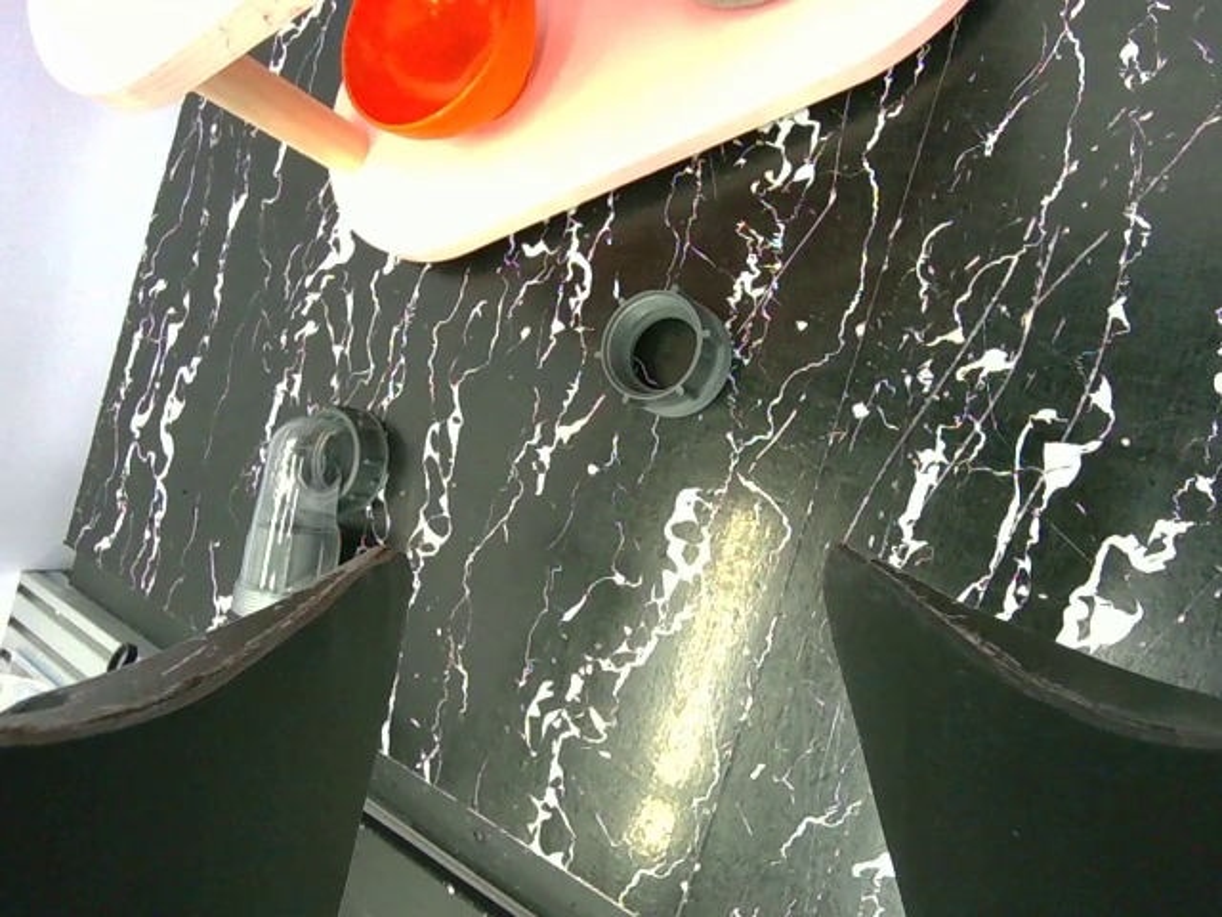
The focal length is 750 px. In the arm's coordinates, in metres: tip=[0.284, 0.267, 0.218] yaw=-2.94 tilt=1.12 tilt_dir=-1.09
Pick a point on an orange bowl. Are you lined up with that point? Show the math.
Orange bowl: at (434, 67)
Where the gripper would land if it went straight down: (847, 582)
Offset right in the picture ≈ -0.175 m
Offset up in the picture ≈ 0.266 m
Picture right, in the arm's axes = (cos(yaw), sin(yaw)) = (cos(-2.94), sin(-2.94)) = (-0.980, -0.200)
Picture up, in the arm's axes = (-sin(yaw), cos(yaw)) = (0.200, -0.980)
Move = offset right × picture right + offset up × picture up = -0.175 × (-0.980, -0.200) + 0.266 × (0.200, -0.980) = (0.225, -0.226) m
Target = tip + move = (0.284, 0.267) + (0.225, -0.226) = (0.509, 0.041) m
Distance to move = √(0.225² + (-0.226)²) = 0.319 m
Lined up (within 0.02 m)? 0.319 ≥ 0.02, so no
